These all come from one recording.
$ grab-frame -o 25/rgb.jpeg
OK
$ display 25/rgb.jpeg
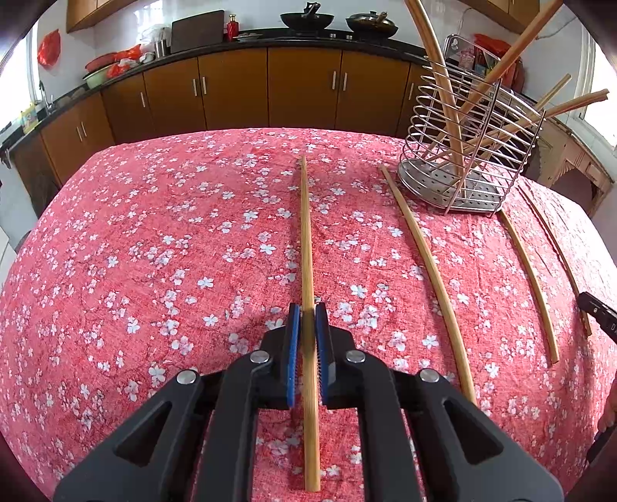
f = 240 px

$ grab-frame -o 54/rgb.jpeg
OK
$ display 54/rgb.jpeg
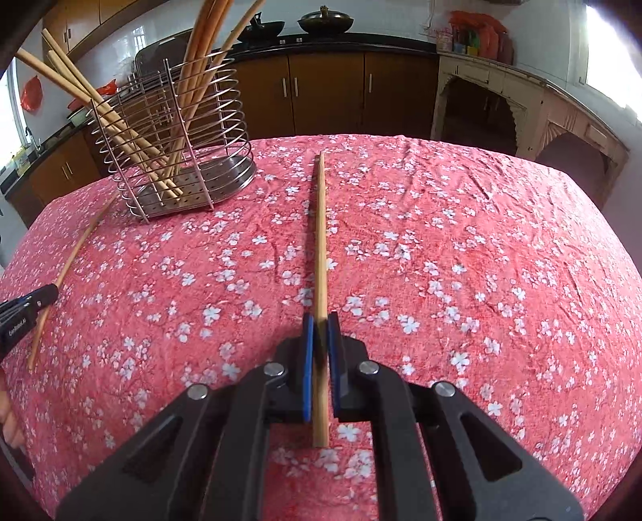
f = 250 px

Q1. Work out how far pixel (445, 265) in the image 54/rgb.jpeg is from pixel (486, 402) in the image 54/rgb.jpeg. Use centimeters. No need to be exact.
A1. 10

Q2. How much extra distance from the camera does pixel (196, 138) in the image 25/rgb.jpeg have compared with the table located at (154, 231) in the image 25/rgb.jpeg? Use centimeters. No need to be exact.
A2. 11

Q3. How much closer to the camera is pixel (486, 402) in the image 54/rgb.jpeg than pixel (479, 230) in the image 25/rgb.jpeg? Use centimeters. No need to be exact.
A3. 10

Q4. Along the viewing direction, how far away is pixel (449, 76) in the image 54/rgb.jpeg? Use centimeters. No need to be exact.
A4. 80

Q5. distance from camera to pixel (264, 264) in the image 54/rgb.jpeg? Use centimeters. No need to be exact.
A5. 16

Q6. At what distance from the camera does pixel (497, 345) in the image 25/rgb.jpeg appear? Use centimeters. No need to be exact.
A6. 12

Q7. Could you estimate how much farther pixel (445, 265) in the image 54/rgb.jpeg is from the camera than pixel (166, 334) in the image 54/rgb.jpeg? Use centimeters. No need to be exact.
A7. 3

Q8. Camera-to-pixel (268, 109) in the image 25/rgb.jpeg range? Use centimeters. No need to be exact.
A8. 114

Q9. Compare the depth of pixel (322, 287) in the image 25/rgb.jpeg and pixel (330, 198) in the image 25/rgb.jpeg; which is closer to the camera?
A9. pixel (322, 287) in the image 25/rgb.jpeg

